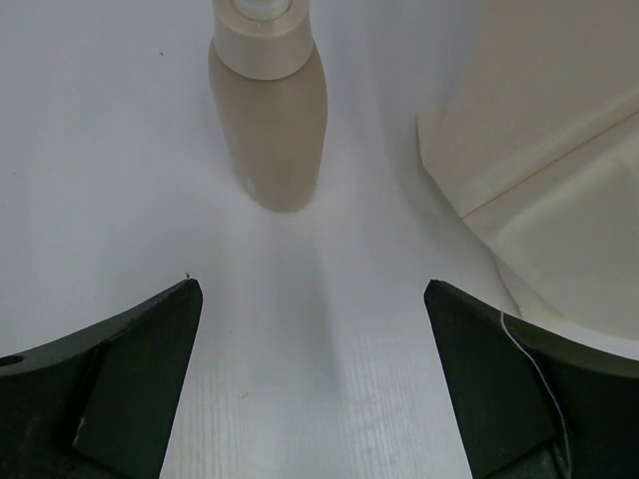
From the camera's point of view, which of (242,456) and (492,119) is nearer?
(492,119)

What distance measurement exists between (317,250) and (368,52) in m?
0.194

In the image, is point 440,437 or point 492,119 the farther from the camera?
point 440,437

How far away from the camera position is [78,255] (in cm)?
28.8

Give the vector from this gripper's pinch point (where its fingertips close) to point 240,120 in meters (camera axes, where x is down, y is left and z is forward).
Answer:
(-0.083, 0.040, 0.052)

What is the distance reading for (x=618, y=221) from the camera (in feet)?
0.515

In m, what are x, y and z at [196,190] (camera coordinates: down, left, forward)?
(-0.042, 0.099, 0.308)

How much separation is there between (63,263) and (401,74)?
320mm

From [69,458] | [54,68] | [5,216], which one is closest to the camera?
[69,458]

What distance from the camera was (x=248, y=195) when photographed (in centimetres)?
31.0

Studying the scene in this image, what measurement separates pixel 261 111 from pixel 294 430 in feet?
0.685

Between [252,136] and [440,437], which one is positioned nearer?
[252,136]

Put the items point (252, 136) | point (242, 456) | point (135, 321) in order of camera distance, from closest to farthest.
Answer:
point (135, 321) → point (252, 136) → point (242, 456)

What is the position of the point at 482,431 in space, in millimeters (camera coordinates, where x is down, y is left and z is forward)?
(51, -44, 105)

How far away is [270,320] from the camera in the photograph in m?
0.285

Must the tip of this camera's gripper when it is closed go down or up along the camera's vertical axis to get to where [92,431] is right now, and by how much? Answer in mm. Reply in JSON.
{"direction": "down", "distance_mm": 20}

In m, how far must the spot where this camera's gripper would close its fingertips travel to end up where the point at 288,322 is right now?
0.144

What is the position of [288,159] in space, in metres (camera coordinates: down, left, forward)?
(-0.048, 0.019, 0.222)

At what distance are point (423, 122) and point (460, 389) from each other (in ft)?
0.832

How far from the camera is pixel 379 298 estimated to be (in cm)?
29.5

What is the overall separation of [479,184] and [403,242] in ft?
0.304

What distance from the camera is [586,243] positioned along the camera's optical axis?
0.175 metres

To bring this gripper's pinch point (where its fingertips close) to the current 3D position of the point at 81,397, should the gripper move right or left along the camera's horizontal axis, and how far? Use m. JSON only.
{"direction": "left", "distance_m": 0.045}

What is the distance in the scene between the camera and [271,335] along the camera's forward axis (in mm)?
283

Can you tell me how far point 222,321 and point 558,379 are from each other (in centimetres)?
24.3

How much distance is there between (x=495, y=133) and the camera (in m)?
0.211

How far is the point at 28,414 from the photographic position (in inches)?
2.45
